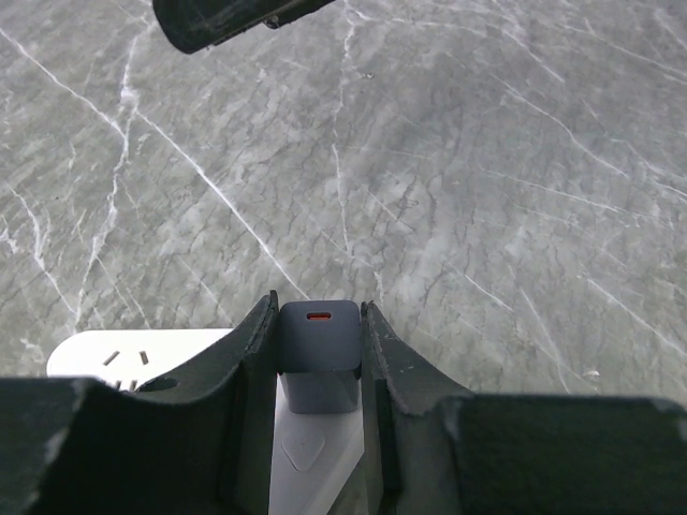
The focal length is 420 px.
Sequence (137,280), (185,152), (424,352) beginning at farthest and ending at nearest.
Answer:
(185,152) > (137,280) > (424,352)

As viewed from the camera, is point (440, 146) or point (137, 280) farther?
point (440, 146)

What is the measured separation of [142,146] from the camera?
29.0cm

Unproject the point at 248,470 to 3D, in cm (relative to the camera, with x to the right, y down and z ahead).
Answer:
(-1.7, 3.9, 7.7)

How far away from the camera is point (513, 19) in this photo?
0.381 m

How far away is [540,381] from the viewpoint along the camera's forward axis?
0.203 m

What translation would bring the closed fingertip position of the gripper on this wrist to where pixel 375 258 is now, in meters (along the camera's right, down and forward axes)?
(0.025, -0.019, 0.092)

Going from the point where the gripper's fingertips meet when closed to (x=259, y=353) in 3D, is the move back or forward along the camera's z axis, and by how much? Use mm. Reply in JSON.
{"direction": "back", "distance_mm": 50}

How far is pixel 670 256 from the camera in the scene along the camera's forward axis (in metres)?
0.242

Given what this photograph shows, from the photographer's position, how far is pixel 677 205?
0.263 meters

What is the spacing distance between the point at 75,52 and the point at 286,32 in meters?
0.178

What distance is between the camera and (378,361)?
9.3cm

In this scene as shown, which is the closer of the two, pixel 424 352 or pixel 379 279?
pixel 424 352

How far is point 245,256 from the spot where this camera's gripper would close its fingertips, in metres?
0.106

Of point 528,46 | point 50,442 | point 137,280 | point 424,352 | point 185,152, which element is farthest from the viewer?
point 528,46

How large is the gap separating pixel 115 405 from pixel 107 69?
1.258 ft

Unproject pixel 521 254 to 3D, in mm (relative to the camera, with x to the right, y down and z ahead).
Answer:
(104, -3, 243)

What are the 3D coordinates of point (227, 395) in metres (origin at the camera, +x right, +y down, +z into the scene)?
(-0.019, 0.022, 0.069)

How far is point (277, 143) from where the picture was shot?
29.2cm

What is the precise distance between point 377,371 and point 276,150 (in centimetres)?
22.8

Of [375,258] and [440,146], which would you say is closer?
[375,258]

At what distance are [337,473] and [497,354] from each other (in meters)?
0.097

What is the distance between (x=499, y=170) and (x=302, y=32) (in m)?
0.218

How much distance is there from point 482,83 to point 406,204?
14.3 centimetres

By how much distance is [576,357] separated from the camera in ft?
0.688

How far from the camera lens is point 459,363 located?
20.8 cm

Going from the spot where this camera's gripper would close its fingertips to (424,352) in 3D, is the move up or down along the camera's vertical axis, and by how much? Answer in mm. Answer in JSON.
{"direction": "down", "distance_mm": 29}
